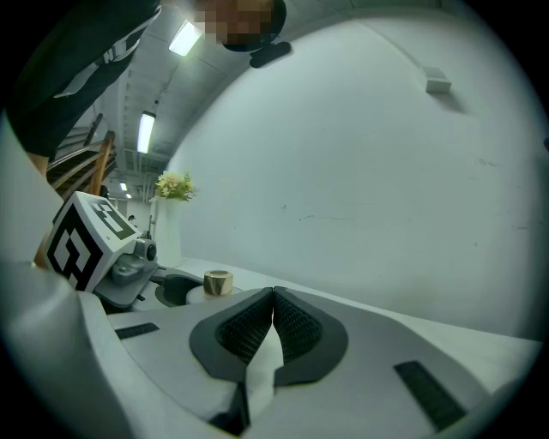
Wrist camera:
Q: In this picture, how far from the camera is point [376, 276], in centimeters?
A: about 22.5 centimeters
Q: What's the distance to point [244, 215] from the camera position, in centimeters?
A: about 49.8 centimeters
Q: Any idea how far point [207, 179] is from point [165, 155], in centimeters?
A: about 285.9 centimeters
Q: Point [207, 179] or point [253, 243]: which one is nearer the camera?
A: point [253, 243]
